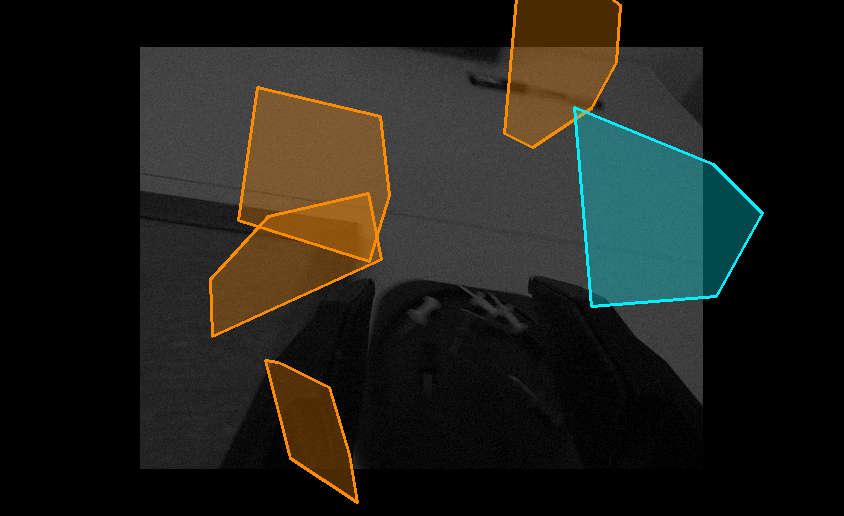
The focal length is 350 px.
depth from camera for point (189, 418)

121 mm

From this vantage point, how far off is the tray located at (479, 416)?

139 mm

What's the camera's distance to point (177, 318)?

147 mm

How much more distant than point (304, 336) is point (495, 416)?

70 mm

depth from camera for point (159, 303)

150 mm

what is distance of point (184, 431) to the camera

118 mm

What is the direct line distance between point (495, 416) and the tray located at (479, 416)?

7 mm

